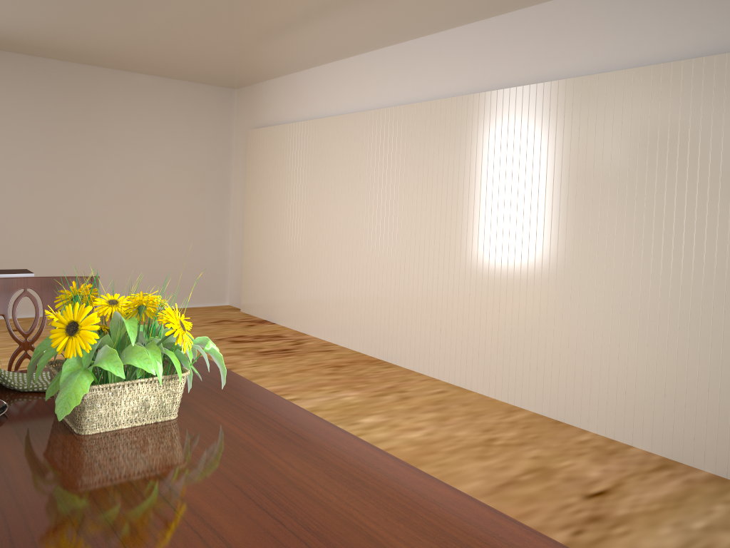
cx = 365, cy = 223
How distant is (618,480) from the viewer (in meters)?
2.80

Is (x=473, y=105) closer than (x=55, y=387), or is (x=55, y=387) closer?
(x=55, y=387)

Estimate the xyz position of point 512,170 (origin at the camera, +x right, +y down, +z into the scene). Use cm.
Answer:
(91, -32, 389)

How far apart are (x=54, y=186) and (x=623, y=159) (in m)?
5.14

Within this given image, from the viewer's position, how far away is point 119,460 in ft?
3.07

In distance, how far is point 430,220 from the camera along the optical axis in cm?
447

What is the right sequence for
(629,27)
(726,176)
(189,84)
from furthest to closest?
(189,84) > (629,27) > (726,176)

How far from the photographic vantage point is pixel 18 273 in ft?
9.03

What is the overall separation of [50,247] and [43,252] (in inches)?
3.0

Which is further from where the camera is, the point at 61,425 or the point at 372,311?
the point at 372,311

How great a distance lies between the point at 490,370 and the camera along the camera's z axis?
13.1ft

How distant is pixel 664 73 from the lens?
3145mm

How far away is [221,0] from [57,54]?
2596mm

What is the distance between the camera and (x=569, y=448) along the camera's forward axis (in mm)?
3166

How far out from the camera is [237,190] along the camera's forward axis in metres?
7.07

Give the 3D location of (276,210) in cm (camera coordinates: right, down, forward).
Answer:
(-87, -13, 621)

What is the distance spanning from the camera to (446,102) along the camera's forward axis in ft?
14.3

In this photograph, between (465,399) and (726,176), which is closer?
(726,176)

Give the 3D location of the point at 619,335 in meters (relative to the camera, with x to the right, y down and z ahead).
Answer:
(1.33, 0.59, 3.31)

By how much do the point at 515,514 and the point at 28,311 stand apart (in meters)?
5.17

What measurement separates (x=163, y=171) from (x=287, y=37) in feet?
8.37

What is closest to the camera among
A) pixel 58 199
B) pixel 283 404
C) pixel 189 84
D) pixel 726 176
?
pixel 283 404

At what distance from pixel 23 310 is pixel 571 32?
17.5 ft
